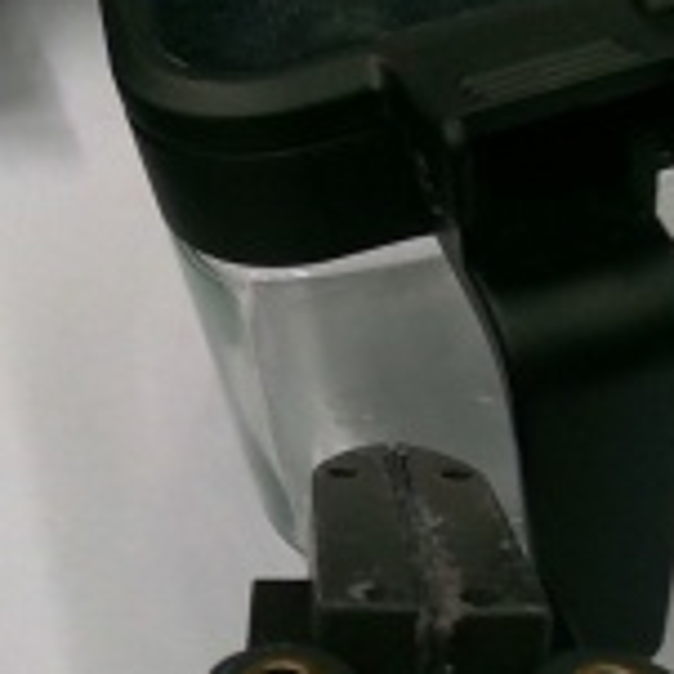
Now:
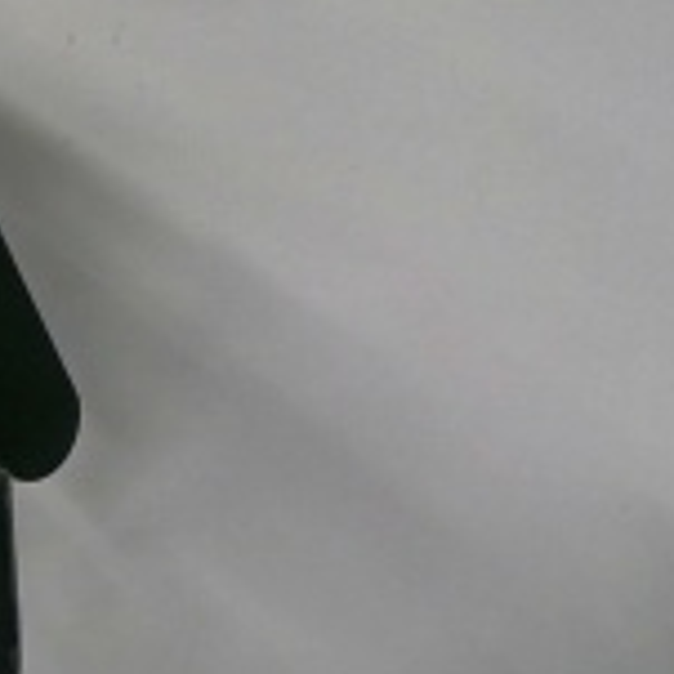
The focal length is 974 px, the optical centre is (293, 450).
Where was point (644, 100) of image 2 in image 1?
out of view
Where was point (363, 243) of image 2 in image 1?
out of view
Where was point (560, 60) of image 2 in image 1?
out of view
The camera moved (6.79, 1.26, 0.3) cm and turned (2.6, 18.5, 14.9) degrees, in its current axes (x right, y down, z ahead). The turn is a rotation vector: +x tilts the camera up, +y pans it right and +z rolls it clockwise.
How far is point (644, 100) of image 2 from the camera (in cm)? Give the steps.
Match in image 1: out of view, so can't triangulate
Depth ≈ 20.8 cm
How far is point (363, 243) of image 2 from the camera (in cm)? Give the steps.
Match in image 1: out of view, so can't triangulate
Depth ≈ 18.6 cm
